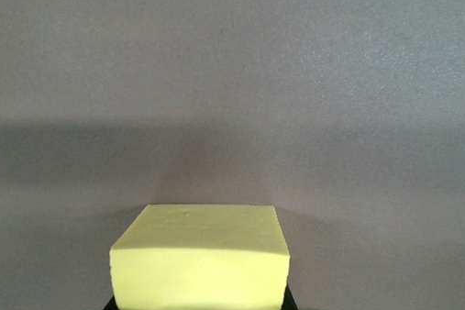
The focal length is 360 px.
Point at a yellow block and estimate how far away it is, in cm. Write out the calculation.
Location: (199, 271)
Edges: (114, 291), (283, 291)
Apparent size = 283 − 114 = 169 px
True size ≈ 5.9 cm
Distance from the camera = focal length × true size / apparent size = 360 × 5.9 / 169 = 12.6 cm
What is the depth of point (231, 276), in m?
0.121
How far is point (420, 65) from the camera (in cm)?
16.3
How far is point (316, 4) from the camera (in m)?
0.161
